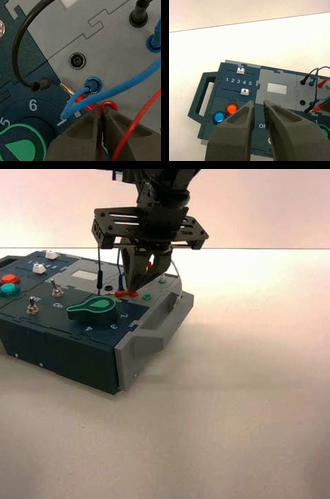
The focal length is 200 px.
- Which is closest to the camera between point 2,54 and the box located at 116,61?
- the box located at 116,61
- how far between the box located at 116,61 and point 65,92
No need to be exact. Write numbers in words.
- forty-eight millimetres
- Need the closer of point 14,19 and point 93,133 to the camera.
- point 93,133
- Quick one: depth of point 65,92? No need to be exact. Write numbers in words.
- one hundred sixty-three millimetres
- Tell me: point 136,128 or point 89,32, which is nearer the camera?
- point 136,128
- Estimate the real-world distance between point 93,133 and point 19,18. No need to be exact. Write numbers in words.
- one hundred twenty-two millimetres
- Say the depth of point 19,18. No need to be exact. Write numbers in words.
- one hundred sixty-nine millimetres
